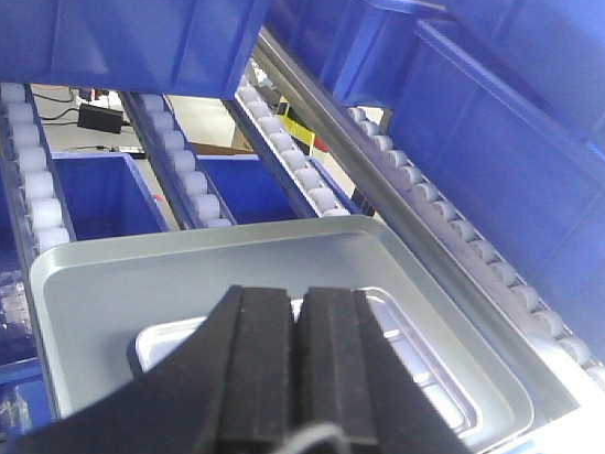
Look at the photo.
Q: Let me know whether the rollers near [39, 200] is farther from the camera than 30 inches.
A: No.
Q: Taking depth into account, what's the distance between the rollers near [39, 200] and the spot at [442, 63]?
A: About 18.8 inches.
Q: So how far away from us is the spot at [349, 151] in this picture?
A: About 26.7 inches.
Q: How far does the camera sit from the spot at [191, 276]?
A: About 17.0 inches.
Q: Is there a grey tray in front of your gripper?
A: Yes, there is
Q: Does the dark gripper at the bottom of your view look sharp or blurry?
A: Blurry
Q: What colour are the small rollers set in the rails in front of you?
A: White
